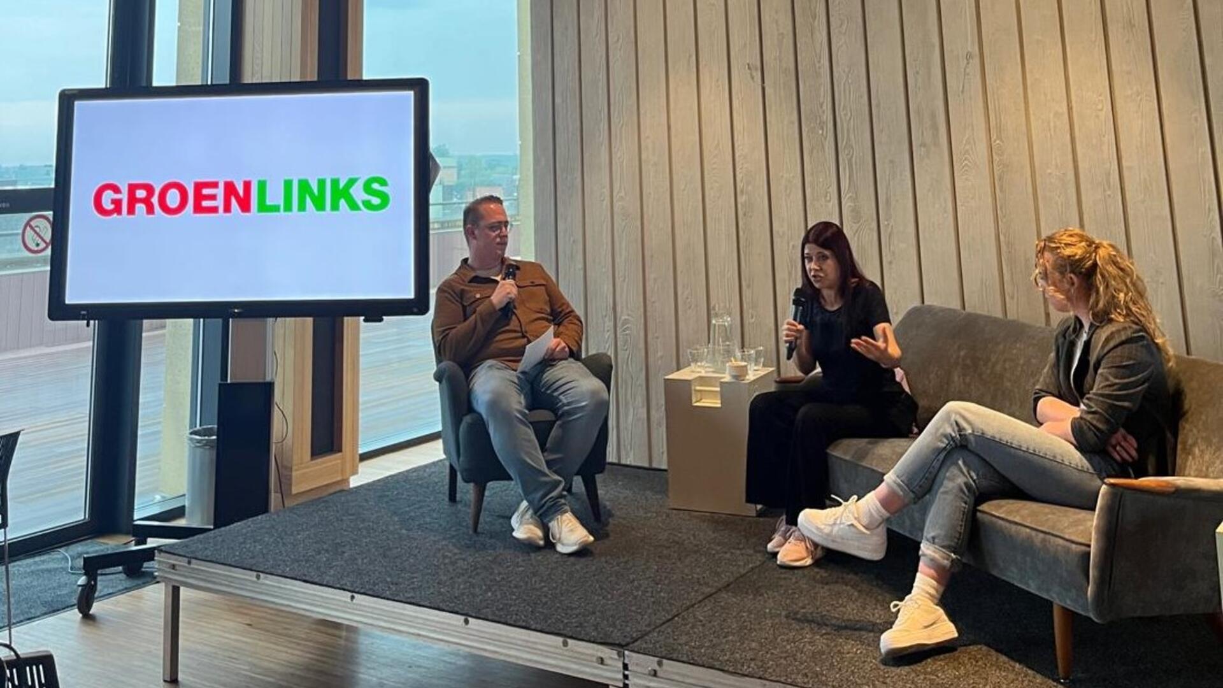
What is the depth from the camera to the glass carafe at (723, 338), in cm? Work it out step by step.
Opposite edges: (722, 311), (722, 373)
Actual span across the line of sight ~ 26.3 cm
Apparent span = 373 - 311 = 62 px
Focal length ~ 880 px
Depth = focal length * actual span / apparent span = 880 * 26.3 / 62 = 373.3 cm
